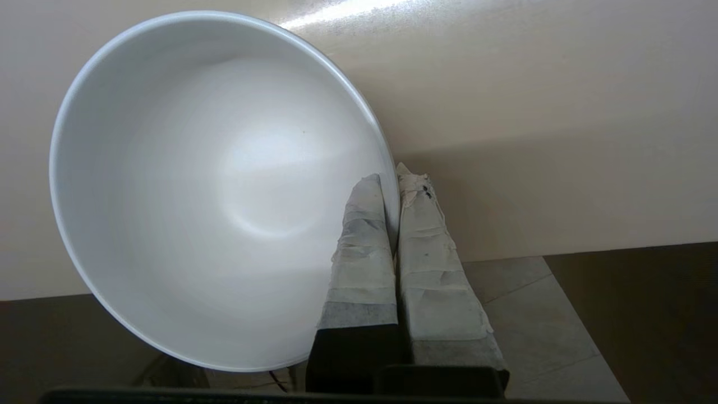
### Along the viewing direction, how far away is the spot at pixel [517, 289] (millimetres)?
1178 millimetres

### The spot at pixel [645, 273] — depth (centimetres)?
36.2 centimetres

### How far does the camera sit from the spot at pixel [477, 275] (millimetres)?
1188 millimetres

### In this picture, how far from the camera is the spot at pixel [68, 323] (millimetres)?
1052 millimetres

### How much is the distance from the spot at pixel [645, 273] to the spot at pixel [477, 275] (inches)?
33.3 inches

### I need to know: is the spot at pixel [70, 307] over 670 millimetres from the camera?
yes

